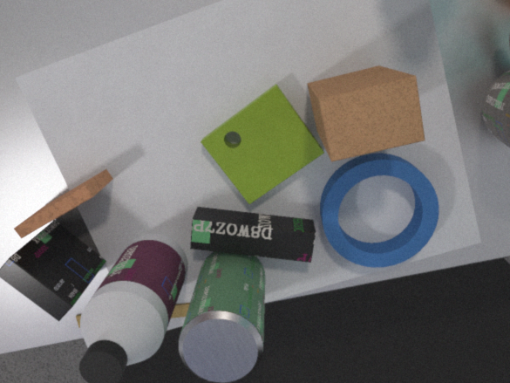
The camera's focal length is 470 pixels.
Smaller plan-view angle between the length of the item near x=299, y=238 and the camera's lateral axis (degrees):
6
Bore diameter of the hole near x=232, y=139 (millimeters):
15
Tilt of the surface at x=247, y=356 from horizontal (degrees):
0
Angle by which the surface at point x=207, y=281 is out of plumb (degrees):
0
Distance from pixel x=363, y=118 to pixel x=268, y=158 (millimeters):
125
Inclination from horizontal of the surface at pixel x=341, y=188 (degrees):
0
